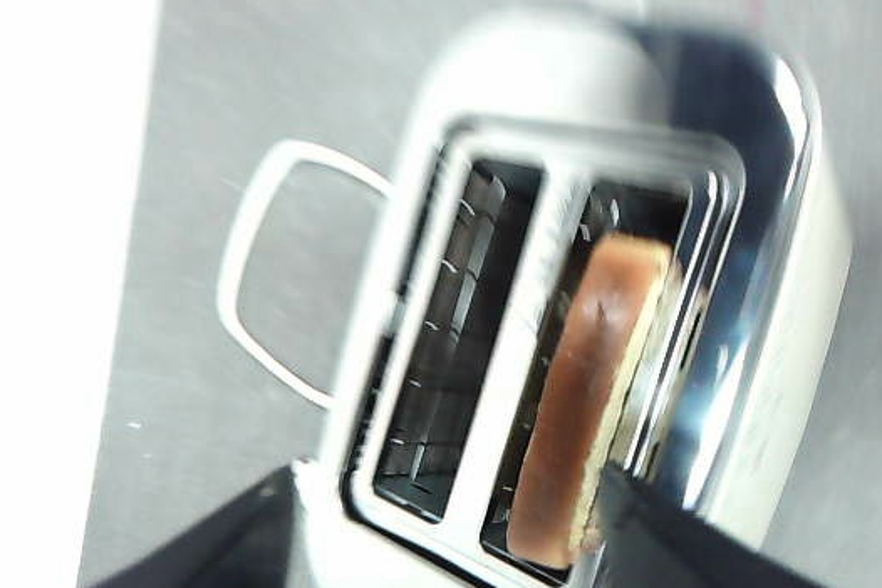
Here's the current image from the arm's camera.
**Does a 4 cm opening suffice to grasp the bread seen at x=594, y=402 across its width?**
Yes

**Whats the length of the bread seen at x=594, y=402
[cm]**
I make the bread seen at x=594, y=402 about 10.9 cm.

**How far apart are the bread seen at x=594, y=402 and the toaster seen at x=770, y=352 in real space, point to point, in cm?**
approx 7.1 cm

